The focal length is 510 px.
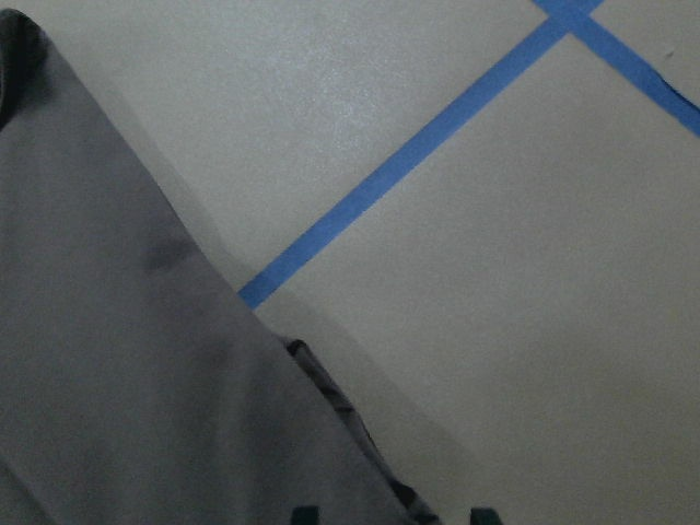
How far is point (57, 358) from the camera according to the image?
0.676ft

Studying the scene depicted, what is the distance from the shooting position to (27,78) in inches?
9.33

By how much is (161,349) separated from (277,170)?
0.085 m

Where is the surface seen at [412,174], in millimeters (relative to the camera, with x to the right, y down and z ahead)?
(24, -34, 198)

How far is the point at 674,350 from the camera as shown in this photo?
16.9 cm

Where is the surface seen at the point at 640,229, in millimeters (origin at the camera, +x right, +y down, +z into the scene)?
(102, -11, 178)

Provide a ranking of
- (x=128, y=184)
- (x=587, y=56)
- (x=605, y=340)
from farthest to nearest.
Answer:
(x=128, y=184) → (x=587, y=56) → (x=605, y=340)

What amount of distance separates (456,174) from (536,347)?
0.231 ft

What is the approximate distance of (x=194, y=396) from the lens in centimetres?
19.3

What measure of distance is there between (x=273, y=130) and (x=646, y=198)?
146 millimetres

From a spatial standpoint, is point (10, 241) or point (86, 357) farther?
point (10, 241)

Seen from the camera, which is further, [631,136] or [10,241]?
[10,241]

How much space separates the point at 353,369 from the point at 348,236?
5.1 centimetres

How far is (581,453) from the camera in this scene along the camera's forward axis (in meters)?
0.168

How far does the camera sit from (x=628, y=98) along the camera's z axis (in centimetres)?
18.8

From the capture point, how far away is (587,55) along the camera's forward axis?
0.637 ft

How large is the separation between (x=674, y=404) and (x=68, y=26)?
30.6 centimetres

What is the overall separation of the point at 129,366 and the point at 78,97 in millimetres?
129

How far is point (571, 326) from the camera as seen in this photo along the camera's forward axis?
0.578 ft

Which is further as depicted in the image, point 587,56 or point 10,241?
point 10,241

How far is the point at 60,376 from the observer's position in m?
0.204

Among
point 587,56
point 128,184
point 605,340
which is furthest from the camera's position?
point 128,184

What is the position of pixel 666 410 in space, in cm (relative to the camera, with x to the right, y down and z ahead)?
(10.3, 4.9, 16.5)
